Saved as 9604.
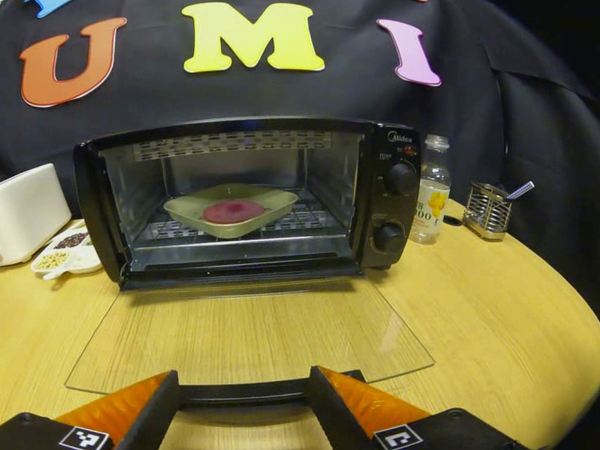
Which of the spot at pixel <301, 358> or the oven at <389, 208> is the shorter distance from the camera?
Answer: The spot at pixel <301, 358>.
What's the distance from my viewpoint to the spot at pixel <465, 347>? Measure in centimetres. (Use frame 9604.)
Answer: 21.1 centimetres.
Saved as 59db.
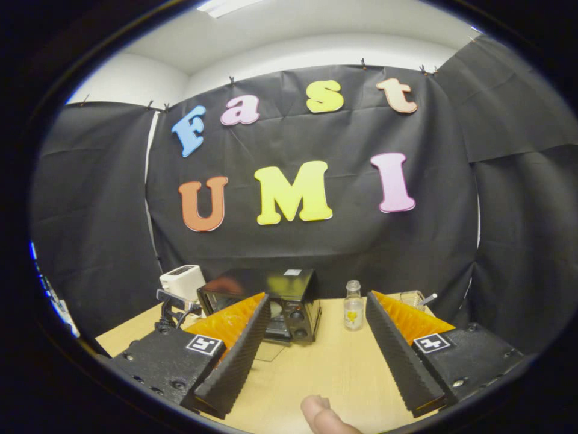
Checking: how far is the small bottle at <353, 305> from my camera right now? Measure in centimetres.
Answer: 47.6 centimetres.
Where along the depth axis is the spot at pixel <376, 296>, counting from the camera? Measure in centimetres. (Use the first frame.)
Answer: 28.7 centimetres.
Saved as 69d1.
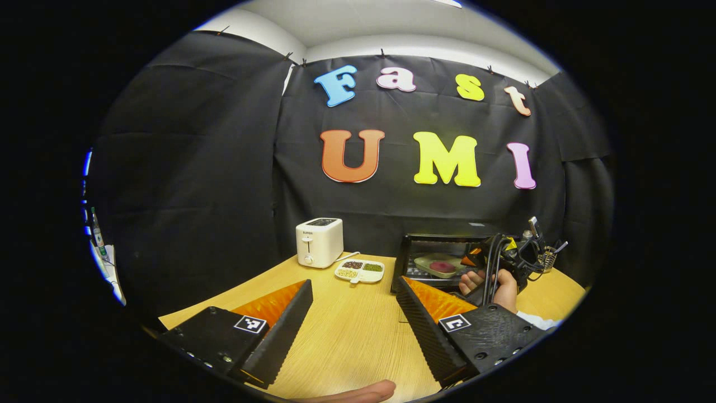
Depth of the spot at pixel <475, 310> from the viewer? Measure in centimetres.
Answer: 6.3 centimetres.
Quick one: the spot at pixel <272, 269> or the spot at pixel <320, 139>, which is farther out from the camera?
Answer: The spot at pixel <320, 139>.
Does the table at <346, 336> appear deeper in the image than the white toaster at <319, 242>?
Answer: No.
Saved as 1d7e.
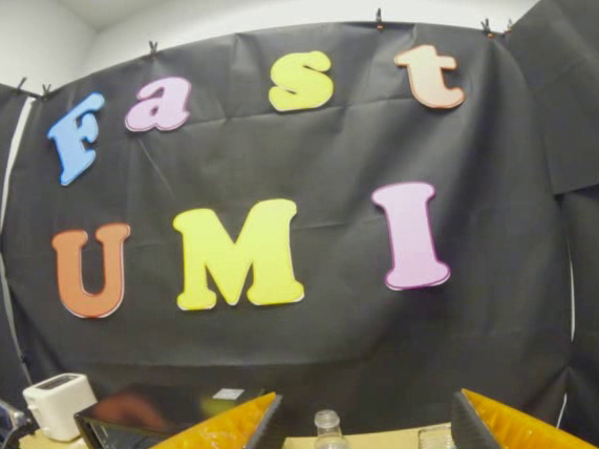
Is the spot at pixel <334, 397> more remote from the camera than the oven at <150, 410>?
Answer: Yes.
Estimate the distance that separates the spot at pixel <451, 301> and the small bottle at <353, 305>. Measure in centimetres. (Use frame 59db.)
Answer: 76.6 centimetres.
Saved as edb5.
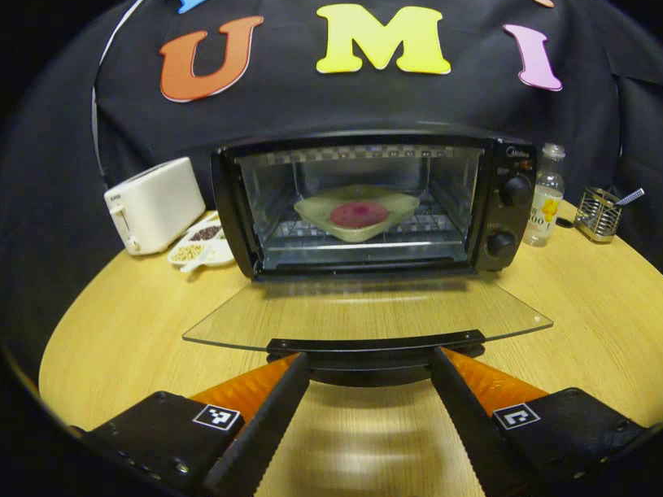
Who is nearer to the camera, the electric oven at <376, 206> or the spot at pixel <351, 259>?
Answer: The spot at pixel <351, 259>.
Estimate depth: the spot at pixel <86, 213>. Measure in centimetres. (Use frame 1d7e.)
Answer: 94.0 centimetres.
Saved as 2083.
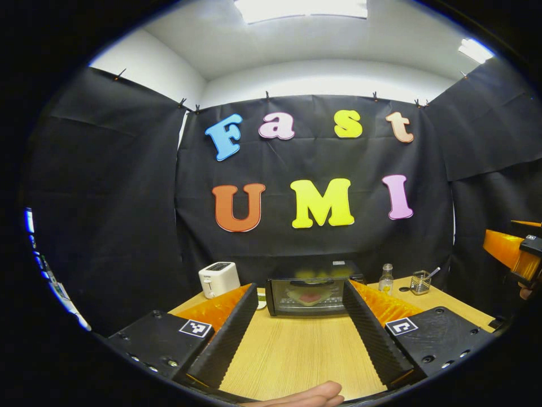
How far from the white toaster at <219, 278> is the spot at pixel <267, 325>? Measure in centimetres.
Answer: 31.6 centimetres.
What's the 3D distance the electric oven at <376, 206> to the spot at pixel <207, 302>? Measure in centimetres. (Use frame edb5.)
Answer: 27.3 centimetres.
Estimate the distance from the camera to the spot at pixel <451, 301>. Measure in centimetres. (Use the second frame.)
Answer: 68.7 centimetres.
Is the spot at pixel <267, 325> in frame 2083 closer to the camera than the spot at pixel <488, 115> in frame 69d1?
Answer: Yes.
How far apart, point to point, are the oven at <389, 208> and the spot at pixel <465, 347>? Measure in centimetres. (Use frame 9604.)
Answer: 18.0 centimetres.
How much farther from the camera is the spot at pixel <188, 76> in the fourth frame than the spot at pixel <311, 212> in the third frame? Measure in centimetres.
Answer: 14.3 centimetres.
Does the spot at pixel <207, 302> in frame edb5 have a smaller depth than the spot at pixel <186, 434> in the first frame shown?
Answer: No.
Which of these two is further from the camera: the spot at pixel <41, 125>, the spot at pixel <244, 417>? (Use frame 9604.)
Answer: The spot at pixel <41, 125>.
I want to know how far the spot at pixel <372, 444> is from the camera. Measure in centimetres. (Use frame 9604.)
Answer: 6.0 centimetres.
